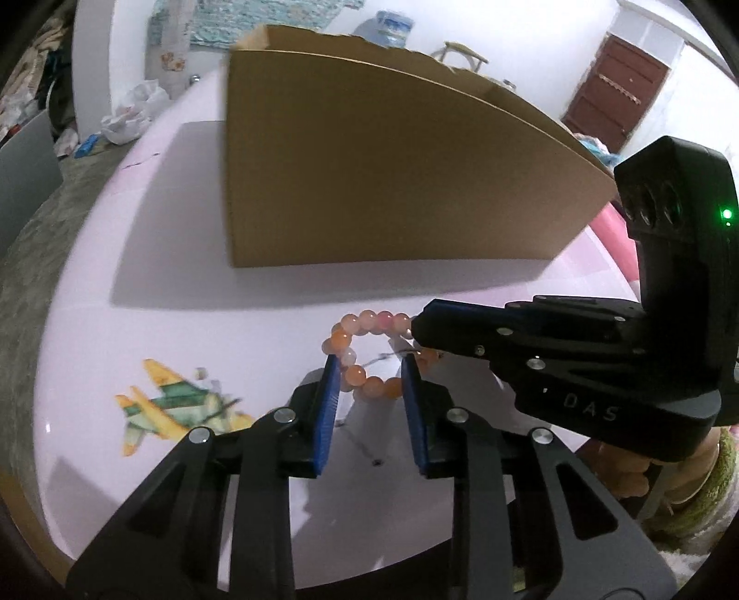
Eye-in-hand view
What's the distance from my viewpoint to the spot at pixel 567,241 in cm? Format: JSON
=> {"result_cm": 23}
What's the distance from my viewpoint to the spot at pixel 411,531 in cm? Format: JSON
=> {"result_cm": 9}
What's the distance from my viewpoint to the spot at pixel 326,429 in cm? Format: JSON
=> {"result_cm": 8}
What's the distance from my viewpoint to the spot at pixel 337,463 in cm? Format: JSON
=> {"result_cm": 10}
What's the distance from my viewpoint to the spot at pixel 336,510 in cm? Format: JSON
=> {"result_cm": 9}
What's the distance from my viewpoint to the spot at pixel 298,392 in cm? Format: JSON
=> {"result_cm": 10}
